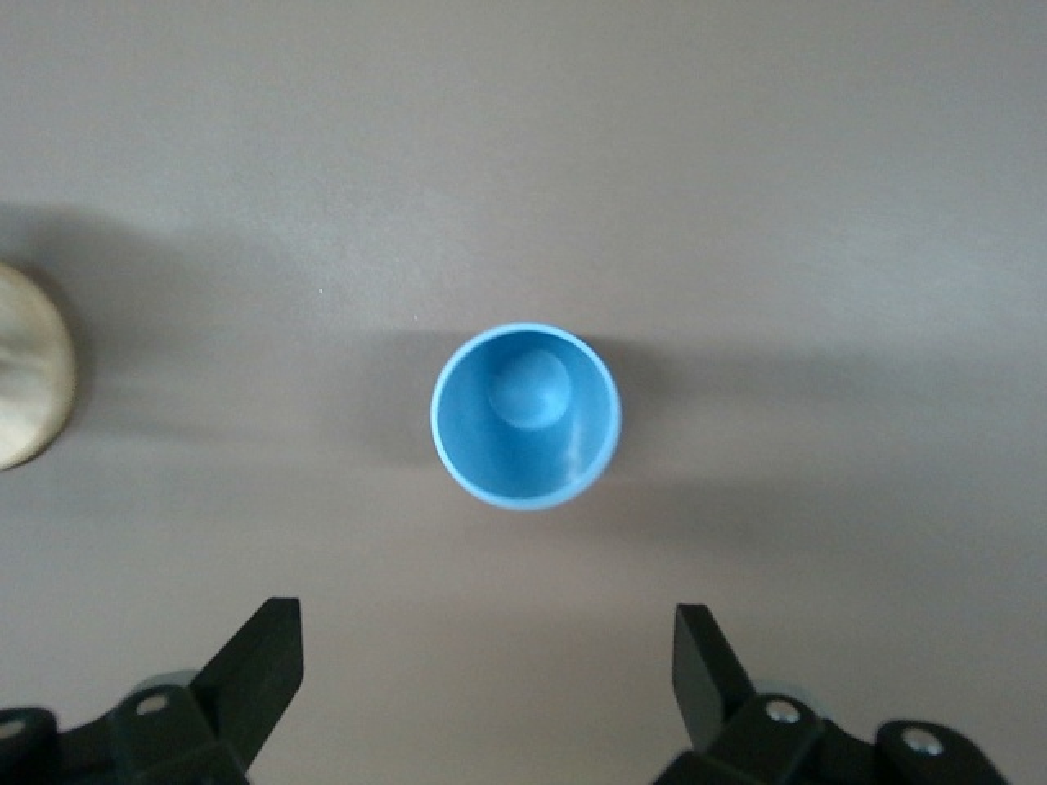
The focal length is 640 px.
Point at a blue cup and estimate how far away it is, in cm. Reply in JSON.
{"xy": [525, 416], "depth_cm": 37.2}
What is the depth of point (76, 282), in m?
0.365
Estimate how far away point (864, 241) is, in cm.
35.6
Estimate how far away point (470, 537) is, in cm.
38.3
